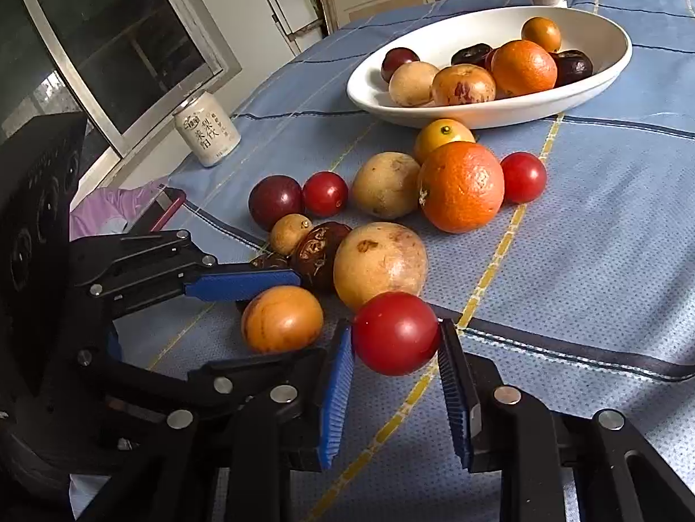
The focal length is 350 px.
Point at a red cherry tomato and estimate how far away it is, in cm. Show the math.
Location: (396, 334)
Opposite edges: (351, 336), (437, 331)
Size in pixels = sqrt((437 - 351)^2 + (336 - 331)^2) = 86 px
True size: about 2.9 cm
Depth = focal length * true size / size in pixels = 350 * 2.9 / 86 = 11.8 cm
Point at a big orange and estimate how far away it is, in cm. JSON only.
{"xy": [460, 186], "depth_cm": 15.5}
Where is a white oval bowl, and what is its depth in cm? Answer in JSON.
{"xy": [594, 81], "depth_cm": 17.4}
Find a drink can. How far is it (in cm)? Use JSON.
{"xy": [206, 129], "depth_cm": 36.6}
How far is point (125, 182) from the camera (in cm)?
96.6
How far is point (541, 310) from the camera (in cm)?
14.0
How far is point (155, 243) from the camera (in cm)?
15.6
